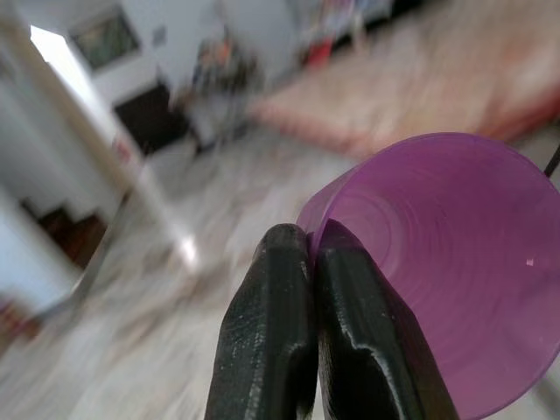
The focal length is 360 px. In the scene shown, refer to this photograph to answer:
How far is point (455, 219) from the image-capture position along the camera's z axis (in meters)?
0.126

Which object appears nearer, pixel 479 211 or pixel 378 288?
pixel 378 288

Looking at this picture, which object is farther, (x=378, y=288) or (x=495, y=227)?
(x=495, y=227)

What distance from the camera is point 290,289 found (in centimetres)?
6.4

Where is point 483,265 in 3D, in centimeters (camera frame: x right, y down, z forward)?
(6.8, 1.9, 12.0)

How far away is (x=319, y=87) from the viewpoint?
892 mm

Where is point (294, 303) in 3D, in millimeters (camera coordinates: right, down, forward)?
(2, 16, 61)

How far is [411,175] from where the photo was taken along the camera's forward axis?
0.120 meters

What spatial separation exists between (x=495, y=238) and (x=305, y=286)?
8.3cm

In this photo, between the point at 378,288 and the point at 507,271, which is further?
the point at 507,271

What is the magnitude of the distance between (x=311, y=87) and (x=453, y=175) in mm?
861

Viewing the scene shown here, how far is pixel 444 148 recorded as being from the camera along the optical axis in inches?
3.76

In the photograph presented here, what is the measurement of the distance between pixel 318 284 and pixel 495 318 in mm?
75

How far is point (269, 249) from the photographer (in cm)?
7.3

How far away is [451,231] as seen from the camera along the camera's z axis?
0.425 ft

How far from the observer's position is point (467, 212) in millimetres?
121
